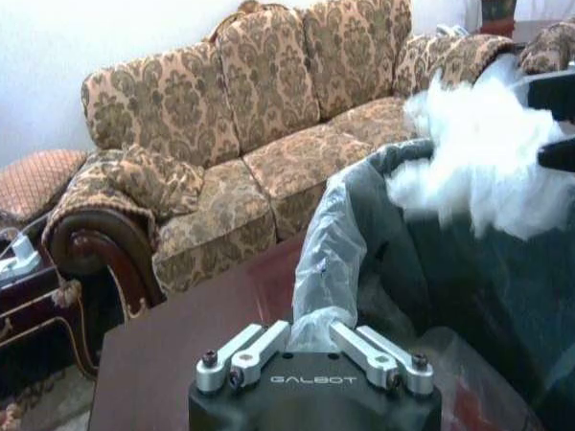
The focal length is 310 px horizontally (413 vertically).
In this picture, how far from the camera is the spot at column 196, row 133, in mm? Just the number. 1822
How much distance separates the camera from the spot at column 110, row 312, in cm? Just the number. 143.8
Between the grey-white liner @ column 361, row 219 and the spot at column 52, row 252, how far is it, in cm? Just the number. 134.3
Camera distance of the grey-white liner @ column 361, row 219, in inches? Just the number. 12.4
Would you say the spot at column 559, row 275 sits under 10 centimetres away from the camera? No
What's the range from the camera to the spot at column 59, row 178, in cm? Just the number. 156.8
